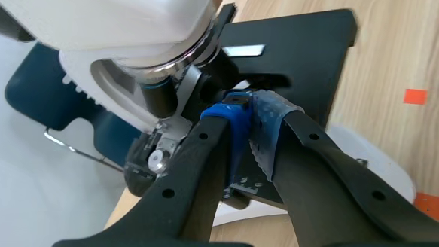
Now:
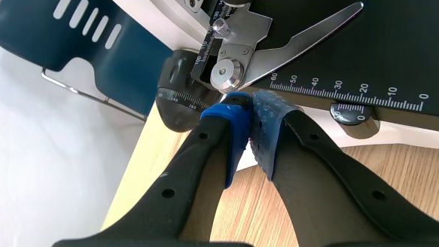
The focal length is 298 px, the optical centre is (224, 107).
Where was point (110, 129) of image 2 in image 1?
[102, 188]
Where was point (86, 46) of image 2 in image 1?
[88, 108]
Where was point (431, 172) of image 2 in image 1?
hidden
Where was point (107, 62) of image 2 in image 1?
[105, 124]
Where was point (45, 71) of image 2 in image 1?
[48, 130]
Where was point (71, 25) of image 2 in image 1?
[77, 90]
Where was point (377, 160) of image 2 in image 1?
hidden
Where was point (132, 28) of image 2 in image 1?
hidden
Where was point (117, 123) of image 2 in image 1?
[110, 182]
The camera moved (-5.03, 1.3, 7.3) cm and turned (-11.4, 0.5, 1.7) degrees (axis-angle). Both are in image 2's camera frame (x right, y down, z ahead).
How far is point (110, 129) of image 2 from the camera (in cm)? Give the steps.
In image 1: (102, 188)
Lens distortion: small
With the camera's turn undone = (102, 188) rotated by (11.4, -0.5, -1.7) degrees = (105, 130)
Shift in x = 105 - 110 = -5 px, too small to triangulate
Depth by eye ≈ 115.7 cm
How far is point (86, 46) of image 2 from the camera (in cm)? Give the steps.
In image 1: (88, 108)
Lens distortion: small
With the camera's turn undone = (88, 108) rotated by (11.4, -0.5, -1.7) degrees = (82, 52)
Shift in y = 52 - 46 = 6 px, too small to triangulate
Depth by eye ≈ 108.7 cm
